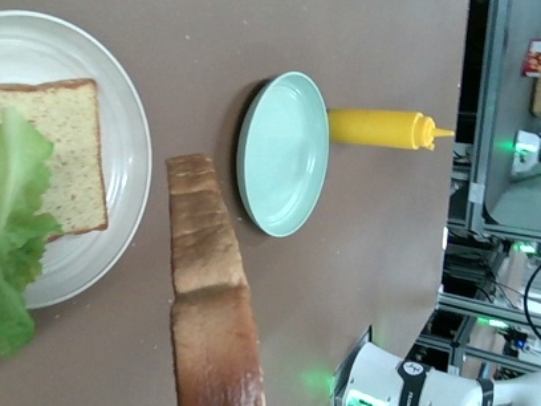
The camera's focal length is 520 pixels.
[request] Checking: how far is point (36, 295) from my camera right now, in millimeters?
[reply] 370 millimeters
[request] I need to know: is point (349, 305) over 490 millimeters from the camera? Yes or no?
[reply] yes
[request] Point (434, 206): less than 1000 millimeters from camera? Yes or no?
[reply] no
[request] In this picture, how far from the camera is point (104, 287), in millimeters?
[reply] 445 millimeters
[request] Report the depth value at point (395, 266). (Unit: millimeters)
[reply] 1193 millimeters
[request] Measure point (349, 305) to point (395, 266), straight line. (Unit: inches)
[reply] 10.4 inches
